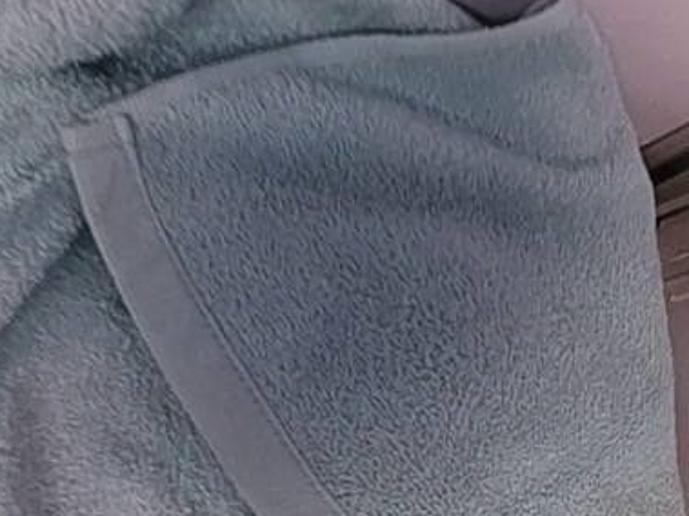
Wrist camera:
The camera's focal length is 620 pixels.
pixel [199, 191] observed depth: 144 mm
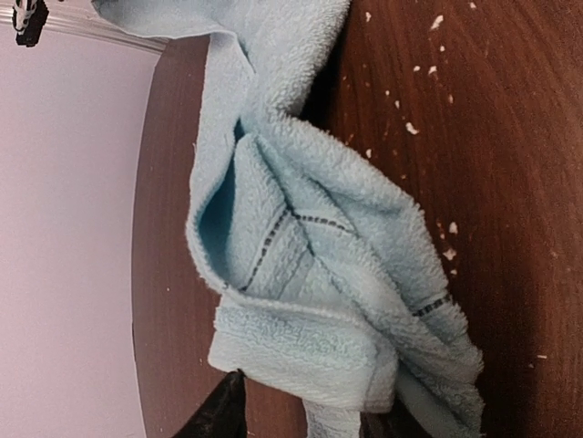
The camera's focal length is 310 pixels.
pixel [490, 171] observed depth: 81 mm
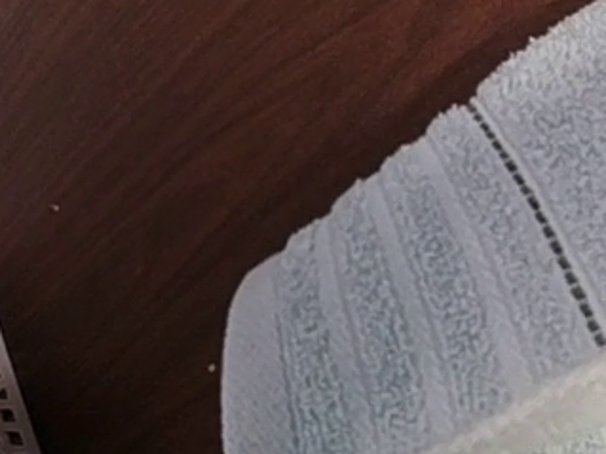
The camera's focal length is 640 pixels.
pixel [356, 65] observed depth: 196 mm
